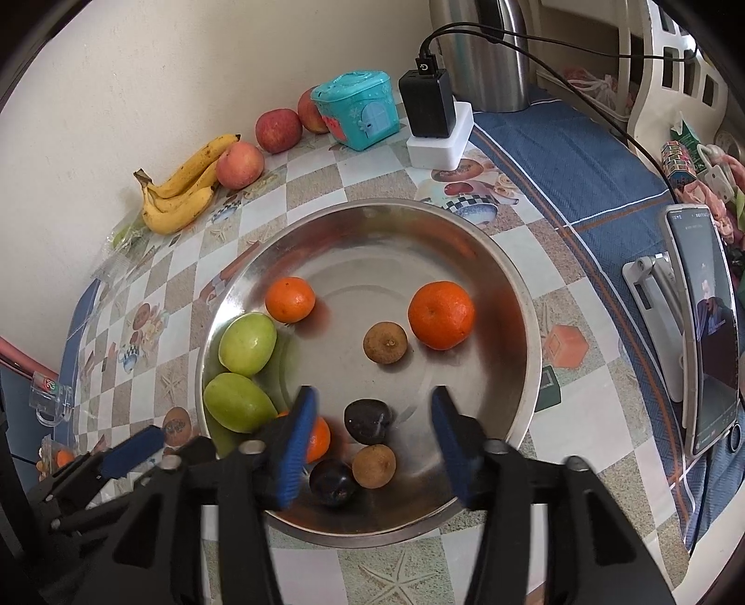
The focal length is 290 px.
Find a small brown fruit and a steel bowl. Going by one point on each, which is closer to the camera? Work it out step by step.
Small brown fruit: pixel (384, 343), depth ≈ 16.6 cm
Steel bowl: pixel (366, 255), depth ≈ 22.3 cm
Compare the depths: 16.6 < 22.3
Closer: small brown fruit
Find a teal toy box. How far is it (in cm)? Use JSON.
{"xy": [355, 104], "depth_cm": 24.4}
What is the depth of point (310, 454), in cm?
14.8
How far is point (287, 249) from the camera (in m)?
0.226
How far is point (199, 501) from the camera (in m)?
0.063
